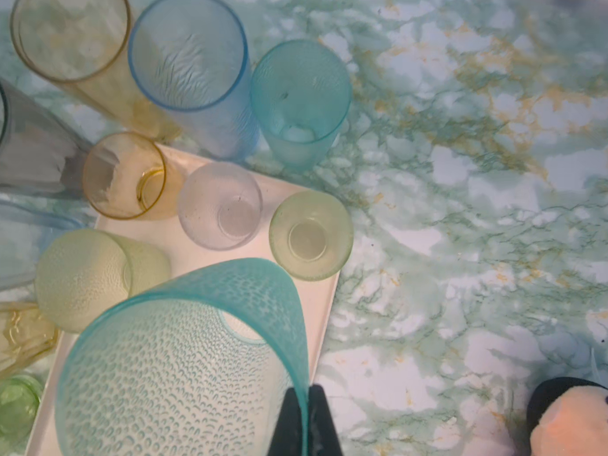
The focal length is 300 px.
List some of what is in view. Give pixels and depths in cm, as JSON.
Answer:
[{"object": "dimpled teal tumbler", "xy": [173, 379], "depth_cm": 13.5}]

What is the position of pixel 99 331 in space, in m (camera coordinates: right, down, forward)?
(-0.066, 0.032, 0.095)

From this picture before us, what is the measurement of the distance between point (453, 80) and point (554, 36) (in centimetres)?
13.6

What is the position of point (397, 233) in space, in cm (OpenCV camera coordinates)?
(10.7, 0.6, 34.0)

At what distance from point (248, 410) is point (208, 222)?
15.3 centimetres

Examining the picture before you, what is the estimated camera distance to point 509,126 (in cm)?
35.5

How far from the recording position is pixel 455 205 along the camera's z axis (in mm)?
344

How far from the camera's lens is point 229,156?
0.312 metres

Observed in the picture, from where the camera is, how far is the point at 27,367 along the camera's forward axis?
301mm

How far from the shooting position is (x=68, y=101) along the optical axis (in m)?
0.345

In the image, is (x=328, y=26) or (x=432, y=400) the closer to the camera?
(x=432, y=400)

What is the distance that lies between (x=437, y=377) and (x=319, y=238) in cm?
21.0

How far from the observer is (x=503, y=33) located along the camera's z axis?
36.5 cm

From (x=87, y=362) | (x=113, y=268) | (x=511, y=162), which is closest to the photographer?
(x=87, y=362)

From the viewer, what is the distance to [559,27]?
368mm

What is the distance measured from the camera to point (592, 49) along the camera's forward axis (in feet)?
1.202

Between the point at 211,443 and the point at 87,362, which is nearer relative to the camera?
the point at 87,362

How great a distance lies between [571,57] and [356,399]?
45.6cm
